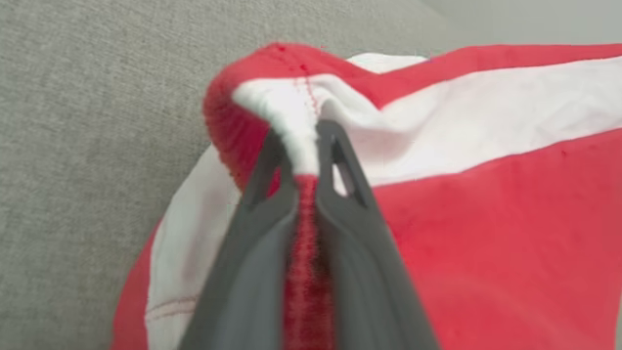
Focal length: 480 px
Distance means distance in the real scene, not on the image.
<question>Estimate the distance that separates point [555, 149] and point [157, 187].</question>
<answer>They're about 6.5 in apart.</answer>
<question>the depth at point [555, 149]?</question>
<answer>Depth: 8.1 in.</answer>
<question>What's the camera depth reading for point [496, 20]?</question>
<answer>Estimated at 30.4 in.</answer>
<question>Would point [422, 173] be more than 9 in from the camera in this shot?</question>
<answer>no</answer>
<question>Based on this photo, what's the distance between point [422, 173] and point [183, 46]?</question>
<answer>About 4.2 in.</answer>
